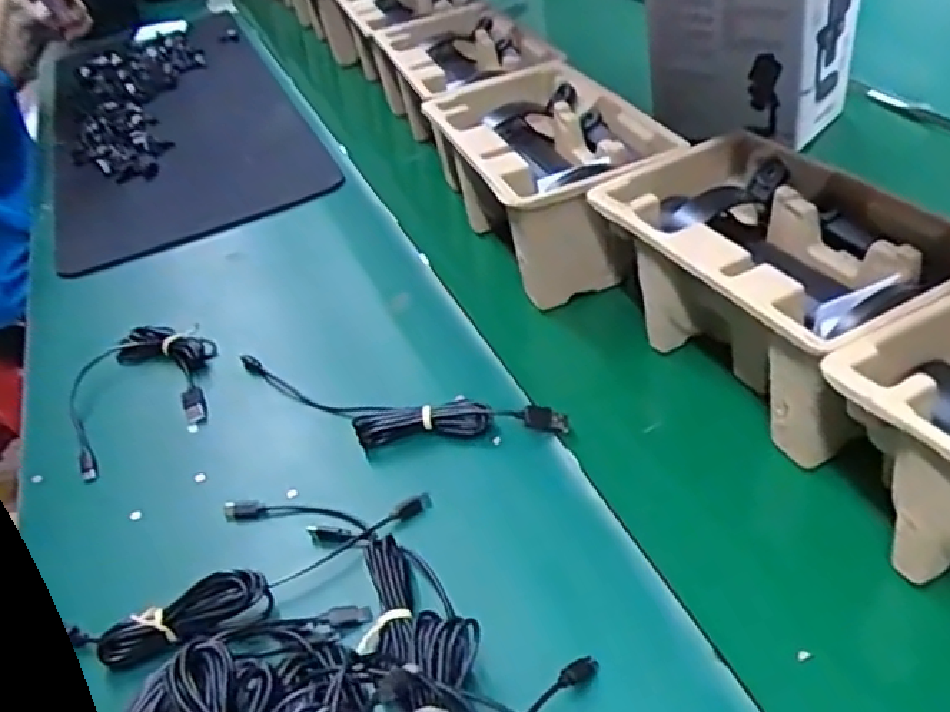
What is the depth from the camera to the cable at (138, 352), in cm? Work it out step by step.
Opposite edges: (72, 425), (218, 348)
Physical size across the view ≈ 12.6 cm
Size in the image = √((218 − 72)² + (425 − 348)²) = 165 px
Focal length ≈ 840 px
Depth = focal length × physical size ÷ size in the image = 840 × 12.6 ÷ 165 = 64.1 cm
